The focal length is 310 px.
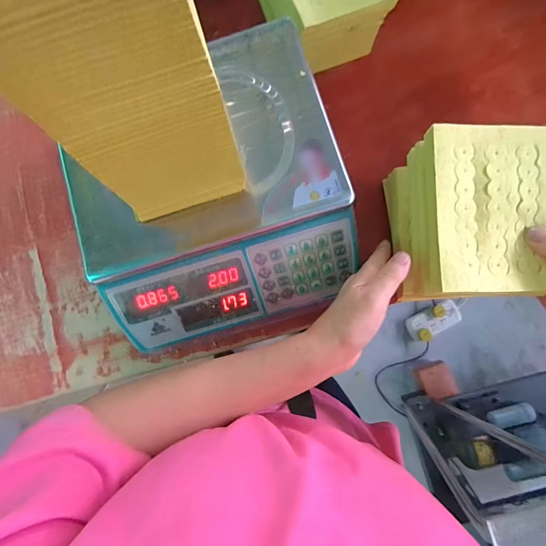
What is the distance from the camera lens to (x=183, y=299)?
0.36 meters

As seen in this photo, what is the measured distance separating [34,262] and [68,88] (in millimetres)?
359

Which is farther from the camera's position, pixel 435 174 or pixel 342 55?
pixel 342 55

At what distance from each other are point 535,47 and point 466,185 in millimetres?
316

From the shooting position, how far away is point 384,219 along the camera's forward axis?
41.3 cm

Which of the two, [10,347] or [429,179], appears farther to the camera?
[10,347]

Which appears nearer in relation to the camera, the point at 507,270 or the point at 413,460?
the point at 507,270

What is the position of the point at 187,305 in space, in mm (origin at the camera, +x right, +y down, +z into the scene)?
(-101, 38, 366)

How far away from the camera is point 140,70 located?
0.610 feet

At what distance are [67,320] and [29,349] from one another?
0.07m

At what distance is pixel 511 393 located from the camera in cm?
96.1

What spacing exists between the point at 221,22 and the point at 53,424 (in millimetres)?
555

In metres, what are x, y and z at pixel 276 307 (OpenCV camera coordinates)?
(0.004, 0.041, 0.376)

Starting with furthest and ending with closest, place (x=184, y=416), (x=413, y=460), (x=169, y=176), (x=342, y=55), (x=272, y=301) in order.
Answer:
(x=413, y=460) > (x=342, y=55) > (x=272, y=301) > (x=169, y=176) > (x=184, y=416)

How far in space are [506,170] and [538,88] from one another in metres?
0.24

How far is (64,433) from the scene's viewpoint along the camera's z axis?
0.743ft

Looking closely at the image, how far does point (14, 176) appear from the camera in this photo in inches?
18.34

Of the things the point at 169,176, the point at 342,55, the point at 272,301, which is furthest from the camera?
the point at 342,55

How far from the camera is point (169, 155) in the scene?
0.26 meters

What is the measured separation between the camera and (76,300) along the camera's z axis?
0.43 meters

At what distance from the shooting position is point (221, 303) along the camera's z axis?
36.9 cm

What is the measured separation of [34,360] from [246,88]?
451 mm

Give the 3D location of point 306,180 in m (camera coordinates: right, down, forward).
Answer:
(0.035, -0.097, 0.325)
